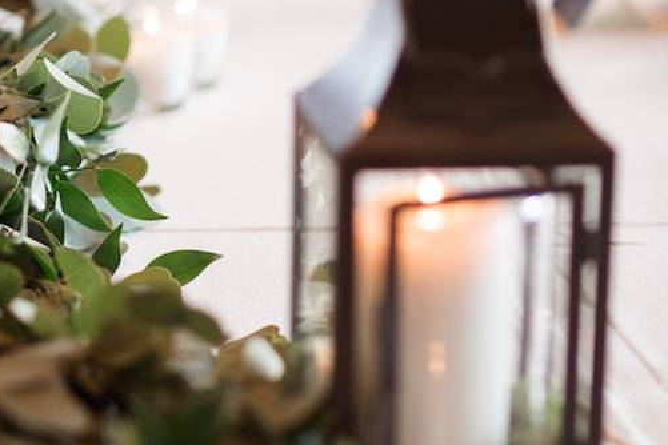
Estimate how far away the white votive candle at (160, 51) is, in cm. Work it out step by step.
Edge pixels: (157, 4), (155, 112)
Real size ≈ 7.3 cm
Apparent size = √((157 - 155)² + (112 - 4)²) = 108 px
Focal length ≈ 3300 px
Distance from the camera = focal length · real size / apparent size = 3300 · 7.3 / 108 = 223.1 cm
